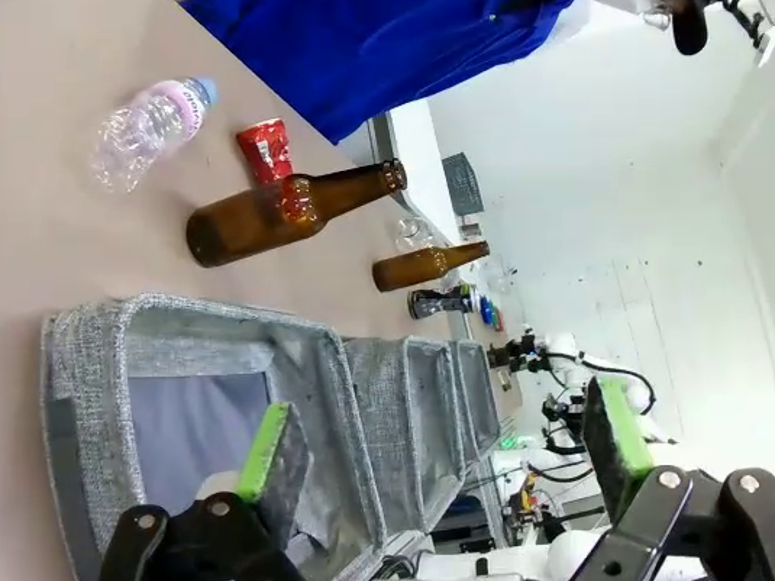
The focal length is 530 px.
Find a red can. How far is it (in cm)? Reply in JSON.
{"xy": [265, 141], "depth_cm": 52.3}
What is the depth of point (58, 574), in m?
0.200
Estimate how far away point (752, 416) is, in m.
2.956
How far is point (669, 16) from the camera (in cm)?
67.2
